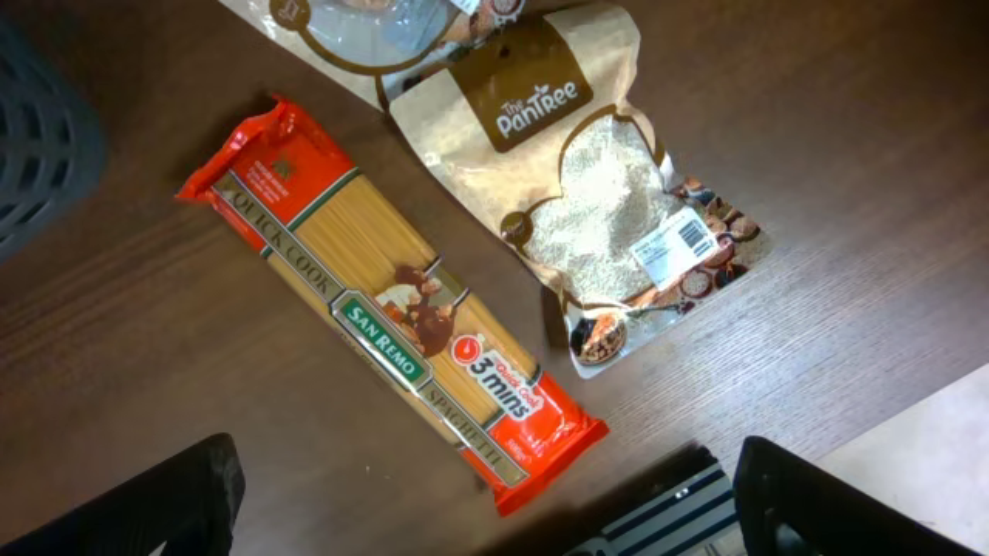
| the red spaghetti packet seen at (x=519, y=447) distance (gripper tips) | 26.3 centimetres. |
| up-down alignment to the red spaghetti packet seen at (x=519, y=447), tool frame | Down: 17.8 centimetres. |
